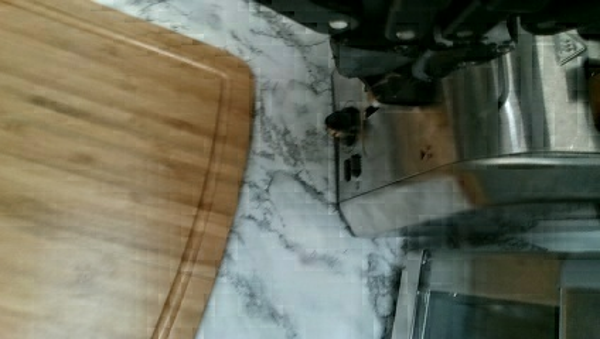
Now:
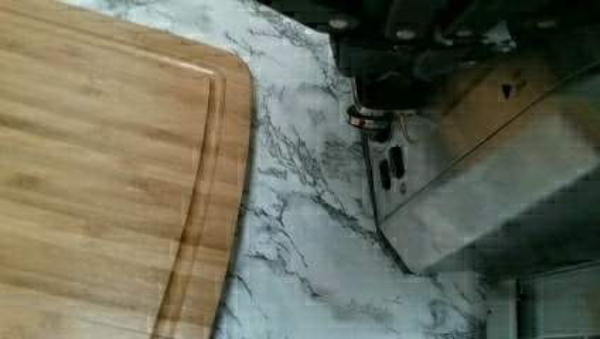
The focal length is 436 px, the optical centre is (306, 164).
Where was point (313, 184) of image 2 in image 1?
[294, 164]
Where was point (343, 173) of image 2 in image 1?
[316, 157]
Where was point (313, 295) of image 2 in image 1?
[287, 247]
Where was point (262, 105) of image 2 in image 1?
[259, 98]
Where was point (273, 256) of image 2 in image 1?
[261, 218]
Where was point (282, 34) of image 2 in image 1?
[277, 34]
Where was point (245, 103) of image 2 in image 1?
[246, 102]
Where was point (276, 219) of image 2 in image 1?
[265, 191]
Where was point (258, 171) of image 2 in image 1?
[253, 153]
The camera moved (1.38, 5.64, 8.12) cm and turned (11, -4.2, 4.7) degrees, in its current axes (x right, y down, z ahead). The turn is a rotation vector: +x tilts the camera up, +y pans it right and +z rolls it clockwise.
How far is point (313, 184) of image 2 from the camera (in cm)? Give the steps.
In image 1: (294, 164)
Lens distortion: small
Corrected for the turn = (294, 164) rotated by (-11, 4.2, -4.7) degrees = (330, 248)
Shift in y = 248 - 184 = 64 px
Pixels from centre = 248 - 164 = 84 px
Depth = (focal length * move down - pixels from centre * move ahead) / shift = (436 * 5.64 - 84 * 8.12) / 64 = (2459.04 - 682.08) / 64 = 1776.96 / 64 = 27.8 cm
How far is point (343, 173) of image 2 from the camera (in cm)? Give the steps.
In image 1: (316, 157)
Lens distortion: small
Corrected for the turn = (316, 157) rotated by (-11, 4.2, -4.7) degrees = (351, 239)
Shift in y = 239 - 173 = 66 px
Pixels from centre = 239 - 164 = 75 px
Depth = (focal length * move down - pixels from centre * move ahead) / shift = (436 * 5.64 - 75 * 8.12) / 66 = (2459.04 - 609) / 66 = 1850.04 / 66 = 28.0 cm
